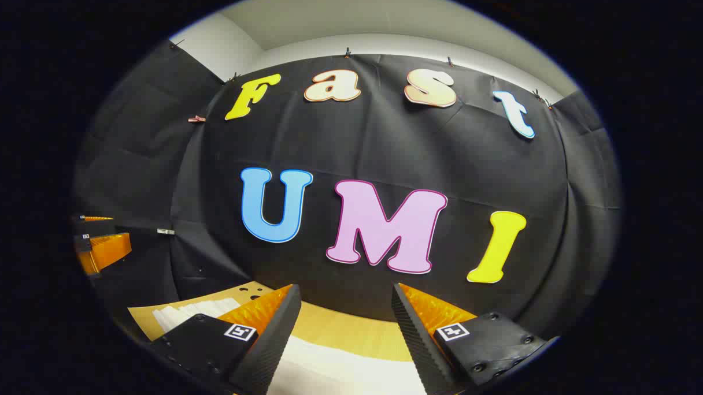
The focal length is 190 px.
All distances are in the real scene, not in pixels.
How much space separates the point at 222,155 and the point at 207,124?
0.39 m

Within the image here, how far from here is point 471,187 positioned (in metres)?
0.50

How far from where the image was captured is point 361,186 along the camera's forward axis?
0.60 metres

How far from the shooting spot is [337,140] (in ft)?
2.05

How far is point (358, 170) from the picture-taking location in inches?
23.86

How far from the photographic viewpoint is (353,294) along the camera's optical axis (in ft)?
2.07

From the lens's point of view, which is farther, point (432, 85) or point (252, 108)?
point (252, 108)

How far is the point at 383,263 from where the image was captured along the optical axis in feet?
1.93

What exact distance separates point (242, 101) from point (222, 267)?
1.04 metres

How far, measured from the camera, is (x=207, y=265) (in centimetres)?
73.7

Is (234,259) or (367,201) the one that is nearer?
(367,201)

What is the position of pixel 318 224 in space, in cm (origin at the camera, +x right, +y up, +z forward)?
(-11.9, -11.1, 65.1)

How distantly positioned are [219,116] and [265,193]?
0.70 metres

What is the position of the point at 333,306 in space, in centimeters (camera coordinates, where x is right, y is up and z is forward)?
(-7.2, -52.9, 66.3)

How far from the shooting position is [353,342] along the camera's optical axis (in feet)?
1.50

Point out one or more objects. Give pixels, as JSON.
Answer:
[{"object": "trousers", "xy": [344, 372]}]

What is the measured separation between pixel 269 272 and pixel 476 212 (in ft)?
2.91
